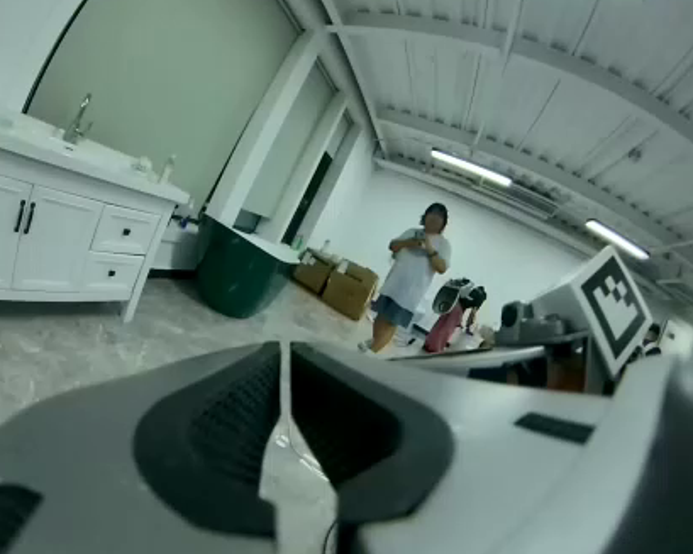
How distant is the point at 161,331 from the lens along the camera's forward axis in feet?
4.036

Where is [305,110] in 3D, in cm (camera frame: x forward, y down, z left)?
(242.8, -183.8, 39.2)

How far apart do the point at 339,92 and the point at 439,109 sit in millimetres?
1309

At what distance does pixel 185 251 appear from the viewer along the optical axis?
69.65 inches

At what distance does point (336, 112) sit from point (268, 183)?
1.267 m

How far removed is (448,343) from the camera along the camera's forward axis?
3.895 meters

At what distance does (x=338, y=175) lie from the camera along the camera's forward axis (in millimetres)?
3598

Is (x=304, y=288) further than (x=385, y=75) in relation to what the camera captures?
Yes

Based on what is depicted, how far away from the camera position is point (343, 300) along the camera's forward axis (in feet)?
11.410

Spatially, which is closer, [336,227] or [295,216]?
[295,216]

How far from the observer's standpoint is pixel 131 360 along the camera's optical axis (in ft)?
3.050

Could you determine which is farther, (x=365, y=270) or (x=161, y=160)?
(x=365, y=270)

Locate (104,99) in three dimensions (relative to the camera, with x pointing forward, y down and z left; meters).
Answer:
(0.778, -0.942, 1.317)

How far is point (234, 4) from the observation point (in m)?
1.043

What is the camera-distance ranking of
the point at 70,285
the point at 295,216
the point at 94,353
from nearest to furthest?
the point at 70,285 < the point at 94,353 < the point at 295,216

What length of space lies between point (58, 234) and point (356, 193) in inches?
173.24

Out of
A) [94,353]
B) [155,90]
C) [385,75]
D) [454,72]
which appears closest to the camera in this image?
[94,353]

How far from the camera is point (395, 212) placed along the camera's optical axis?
15.312 ft

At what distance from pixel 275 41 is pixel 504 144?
9.987ft

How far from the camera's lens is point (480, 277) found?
4466 mm

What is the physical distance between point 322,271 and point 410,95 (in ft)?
8.681

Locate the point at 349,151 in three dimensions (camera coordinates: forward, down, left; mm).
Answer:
(3538, -1852, -106)

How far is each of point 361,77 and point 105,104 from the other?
8.746ft
